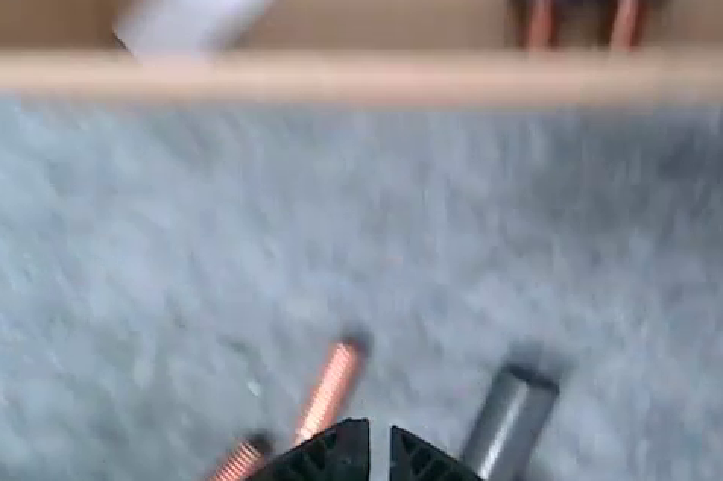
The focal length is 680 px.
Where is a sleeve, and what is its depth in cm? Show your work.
Pixel: (508, 421)
Edges: (480, 411), (539, 437)
Apparent size = √((539 - 480)² + (437 - 411)²) = 64 px
Real size ≈ 1.8 cm
Distance = focal length · real size / apparent size = 680 · 1.8 / 64 = 19.1 cm
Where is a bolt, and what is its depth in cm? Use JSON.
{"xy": [324, 395], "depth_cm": 18.9}
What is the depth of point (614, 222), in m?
0.18
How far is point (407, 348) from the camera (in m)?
0.19
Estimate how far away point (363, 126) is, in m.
0.18
